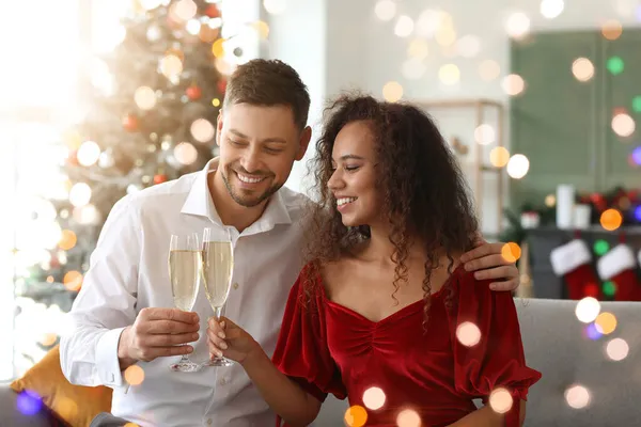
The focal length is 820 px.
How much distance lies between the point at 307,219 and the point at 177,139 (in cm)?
183

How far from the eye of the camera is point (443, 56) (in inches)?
261

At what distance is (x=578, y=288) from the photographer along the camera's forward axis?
17.6ft

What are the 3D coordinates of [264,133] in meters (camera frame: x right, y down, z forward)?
(-0.13, -0.19, 1.93)

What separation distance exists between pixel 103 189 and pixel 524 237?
3.18m

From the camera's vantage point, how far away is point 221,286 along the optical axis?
1.56 meters

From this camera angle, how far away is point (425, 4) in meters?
6.63

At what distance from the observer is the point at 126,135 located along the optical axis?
3832mm

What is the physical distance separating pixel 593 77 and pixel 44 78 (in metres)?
3.88

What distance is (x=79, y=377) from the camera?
1.94m

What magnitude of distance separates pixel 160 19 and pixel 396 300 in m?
2.51

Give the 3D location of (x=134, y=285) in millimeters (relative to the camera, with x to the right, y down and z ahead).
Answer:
(-464, 180, 2033)

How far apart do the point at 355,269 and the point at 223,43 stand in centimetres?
233

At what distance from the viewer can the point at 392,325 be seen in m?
1.77

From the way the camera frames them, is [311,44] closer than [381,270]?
No

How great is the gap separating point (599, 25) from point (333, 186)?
16.6ft

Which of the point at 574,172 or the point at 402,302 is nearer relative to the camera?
the point at 402,302

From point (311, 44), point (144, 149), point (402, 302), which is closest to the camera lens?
point (402, 302)

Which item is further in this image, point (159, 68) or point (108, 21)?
point (108, 21)

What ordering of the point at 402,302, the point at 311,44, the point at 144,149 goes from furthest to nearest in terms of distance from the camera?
the point at 311,44 → the point at 144,149 → the point at 402,302

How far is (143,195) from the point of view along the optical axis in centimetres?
209

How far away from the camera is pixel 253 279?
204cm

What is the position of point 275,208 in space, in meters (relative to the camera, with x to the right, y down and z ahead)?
(-0.12, -0.01, 2.08)
